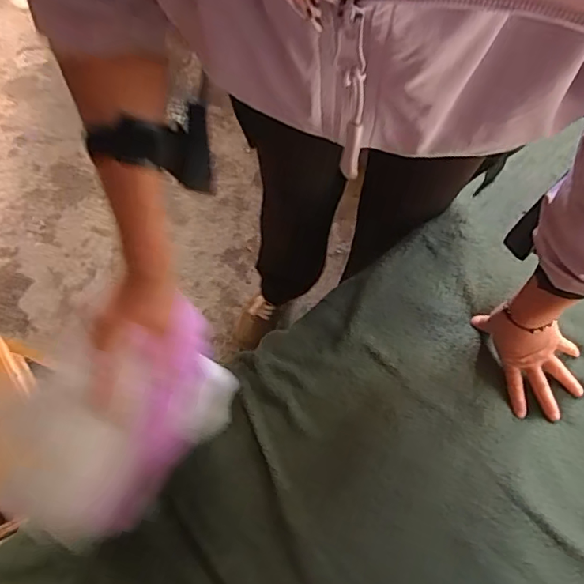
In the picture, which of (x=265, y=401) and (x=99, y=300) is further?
(x=99, y=300)

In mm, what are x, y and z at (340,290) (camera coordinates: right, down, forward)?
(68, 5, 674)

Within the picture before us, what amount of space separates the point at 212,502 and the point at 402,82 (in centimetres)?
45.1

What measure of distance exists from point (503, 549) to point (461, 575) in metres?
0.058

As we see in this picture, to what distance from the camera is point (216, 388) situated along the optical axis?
20.13 inches

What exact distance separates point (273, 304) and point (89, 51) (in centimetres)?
77.0

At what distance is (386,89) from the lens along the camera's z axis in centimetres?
23.6

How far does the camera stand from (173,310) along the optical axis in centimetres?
48.3

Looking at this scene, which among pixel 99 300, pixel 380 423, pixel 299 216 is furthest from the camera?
pixel 99 300

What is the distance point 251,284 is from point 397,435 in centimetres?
74.3

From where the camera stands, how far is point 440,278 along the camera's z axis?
648mm

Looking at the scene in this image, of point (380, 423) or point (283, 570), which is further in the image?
point (380, 423)

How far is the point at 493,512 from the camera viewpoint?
1.712 ft

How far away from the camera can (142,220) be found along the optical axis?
448 millimetres

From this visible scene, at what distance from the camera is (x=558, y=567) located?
19.28 inches

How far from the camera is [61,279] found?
126.7 cm

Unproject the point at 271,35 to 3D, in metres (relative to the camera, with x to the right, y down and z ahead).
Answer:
(-0.008, -0.105, 0.232)

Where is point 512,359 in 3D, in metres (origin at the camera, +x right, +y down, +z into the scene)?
(0.262, 0.085, 0.570)

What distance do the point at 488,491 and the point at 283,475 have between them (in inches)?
9.35

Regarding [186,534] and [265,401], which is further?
[265,401]

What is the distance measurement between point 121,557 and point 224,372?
236mm

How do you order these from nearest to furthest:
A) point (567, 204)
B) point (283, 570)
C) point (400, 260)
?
point (567, 204)
point (283, 570)
point (400, 260)

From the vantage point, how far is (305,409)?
57.7 cm
